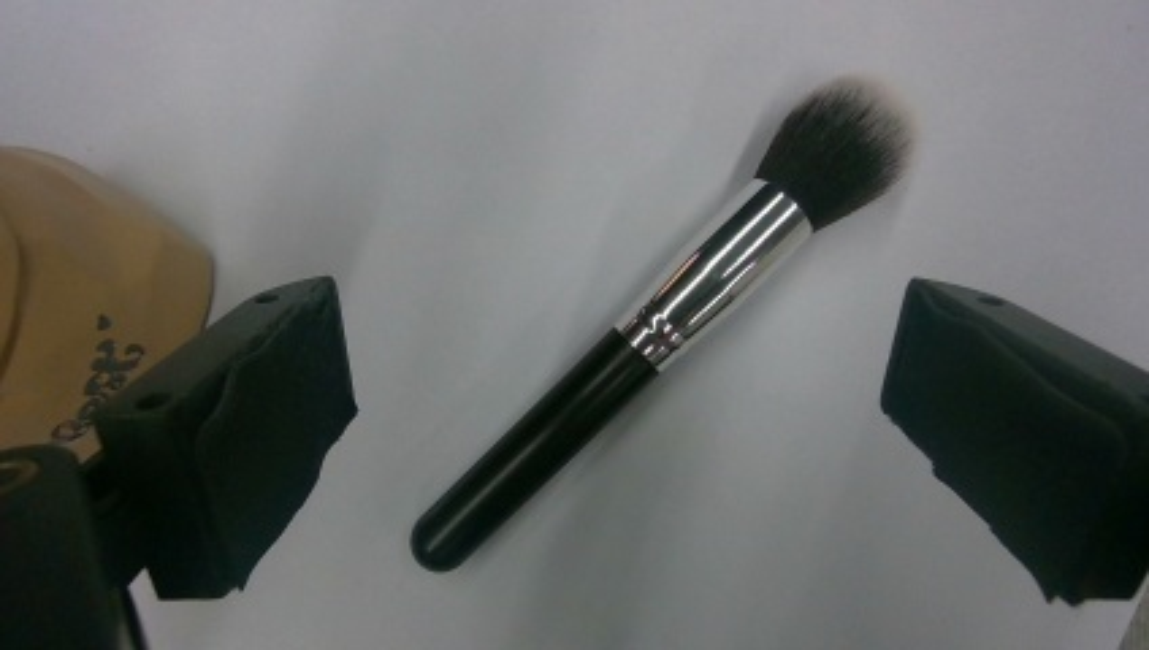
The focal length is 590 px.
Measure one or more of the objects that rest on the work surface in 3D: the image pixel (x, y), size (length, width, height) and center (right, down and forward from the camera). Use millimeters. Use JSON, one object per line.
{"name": "black makeup brush", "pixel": [846, 142], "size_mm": [154, 26, 26], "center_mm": [15, 3, 146]}

